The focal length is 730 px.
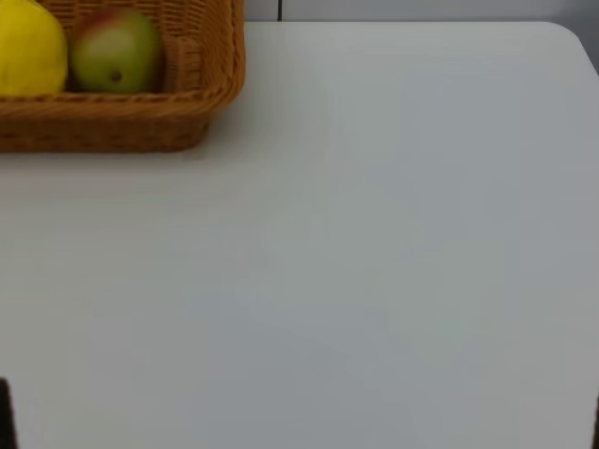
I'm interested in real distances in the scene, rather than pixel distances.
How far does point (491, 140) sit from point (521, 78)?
3.63 inches

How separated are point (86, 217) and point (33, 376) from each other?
0.126 meters

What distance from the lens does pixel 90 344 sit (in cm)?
43.4

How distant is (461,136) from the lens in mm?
581

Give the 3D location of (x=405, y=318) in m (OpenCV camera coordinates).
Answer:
(0.066, 0.059, 0.458)

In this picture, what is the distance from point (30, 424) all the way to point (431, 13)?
502 mm

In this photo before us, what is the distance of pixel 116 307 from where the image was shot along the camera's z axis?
1.486ft

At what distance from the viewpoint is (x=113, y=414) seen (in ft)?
1.325

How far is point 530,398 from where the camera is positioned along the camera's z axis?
1.393 feet

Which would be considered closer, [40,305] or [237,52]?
[40,305]

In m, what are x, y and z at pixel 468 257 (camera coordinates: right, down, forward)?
(0.114, 0.022, 0.496)

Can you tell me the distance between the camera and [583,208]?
1.752ft

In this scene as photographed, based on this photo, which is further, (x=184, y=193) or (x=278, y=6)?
(x=278, y=6)

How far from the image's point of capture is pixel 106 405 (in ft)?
1.336

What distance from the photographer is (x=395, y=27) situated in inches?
26.95

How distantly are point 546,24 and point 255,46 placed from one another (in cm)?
27.6

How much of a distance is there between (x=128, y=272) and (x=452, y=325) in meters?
0.209

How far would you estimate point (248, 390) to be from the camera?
0.418 meters

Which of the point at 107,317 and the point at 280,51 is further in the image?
the point at 280,51

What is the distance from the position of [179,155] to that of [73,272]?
12.8 centimetres

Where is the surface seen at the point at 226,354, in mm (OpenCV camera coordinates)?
(-43, 77, 433)

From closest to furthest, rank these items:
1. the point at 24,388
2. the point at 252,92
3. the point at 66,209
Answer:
the point at 24,388, the point at 66,209, the point at 252,92

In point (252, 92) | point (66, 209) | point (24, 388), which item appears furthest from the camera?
point (252, 92)
